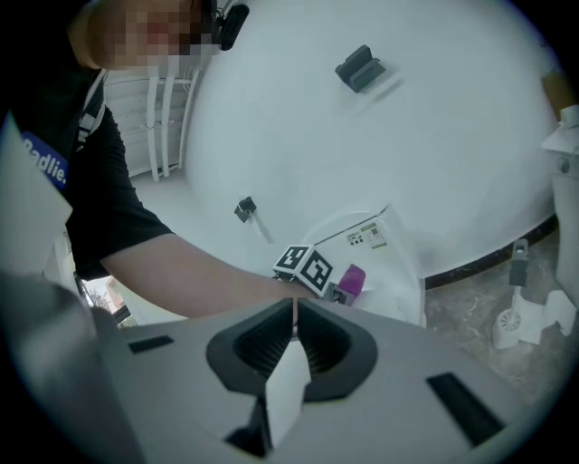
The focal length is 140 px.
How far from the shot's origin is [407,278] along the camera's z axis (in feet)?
0.932

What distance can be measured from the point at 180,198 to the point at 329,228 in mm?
2286

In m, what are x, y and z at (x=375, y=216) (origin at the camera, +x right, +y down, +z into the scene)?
(0.211, -0.040, 0.315)

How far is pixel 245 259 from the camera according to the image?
1570 mm

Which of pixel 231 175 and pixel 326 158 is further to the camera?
pixel 231 175

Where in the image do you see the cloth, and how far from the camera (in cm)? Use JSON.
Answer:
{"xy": [352, 281], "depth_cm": 29.9}

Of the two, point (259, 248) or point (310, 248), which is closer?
point (310, 248)

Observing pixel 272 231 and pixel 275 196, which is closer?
pixel 275 196

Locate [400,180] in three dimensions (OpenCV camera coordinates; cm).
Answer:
(44.7, -21.2, 46.3)

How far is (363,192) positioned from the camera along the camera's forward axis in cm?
57.7

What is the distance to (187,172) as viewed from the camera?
1.706 metres

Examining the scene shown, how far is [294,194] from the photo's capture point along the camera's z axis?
80.6cm

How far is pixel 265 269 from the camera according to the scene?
54.93 inches

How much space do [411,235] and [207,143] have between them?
180.2cm

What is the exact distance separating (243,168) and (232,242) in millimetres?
962

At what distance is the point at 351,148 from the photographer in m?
0.521

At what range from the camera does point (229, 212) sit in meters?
1.355

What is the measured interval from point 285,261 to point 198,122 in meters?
1.832
